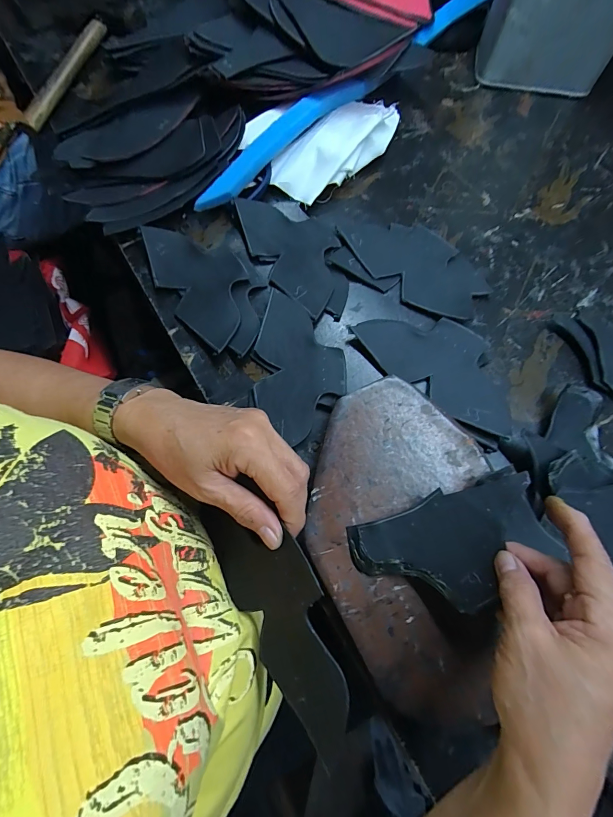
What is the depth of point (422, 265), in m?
0.397
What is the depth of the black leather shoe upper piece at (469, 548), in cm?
27.5
